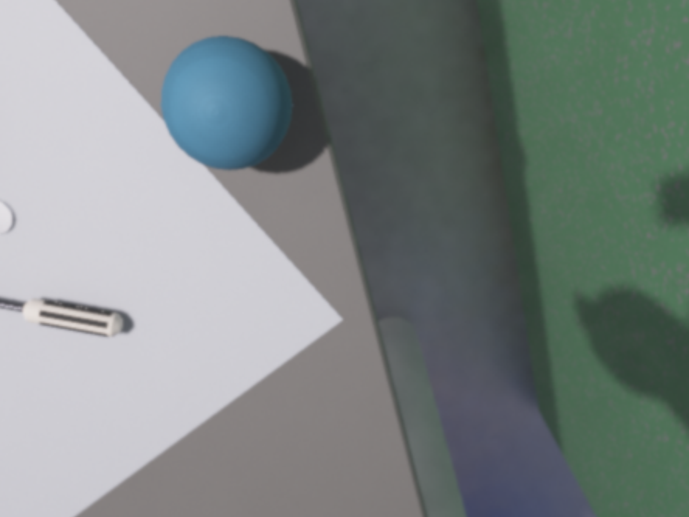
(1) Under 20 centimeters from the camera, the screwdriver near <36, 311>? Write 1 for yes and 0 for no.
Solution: 0
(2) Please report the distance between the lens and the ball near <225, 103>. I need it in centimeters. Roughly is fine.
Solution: 23 centimeters
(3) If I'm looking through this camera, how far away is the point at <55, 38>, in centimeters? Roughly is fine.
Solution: 27 centimeters
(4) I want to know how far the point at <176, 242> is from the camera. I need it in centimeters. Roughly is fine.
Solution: 31 centimeters
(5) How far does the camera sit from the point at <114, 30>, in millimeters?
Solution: 273 millimeters
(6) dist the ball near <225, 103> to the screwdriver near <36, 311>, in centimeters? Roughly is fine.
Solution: 17 centimeters
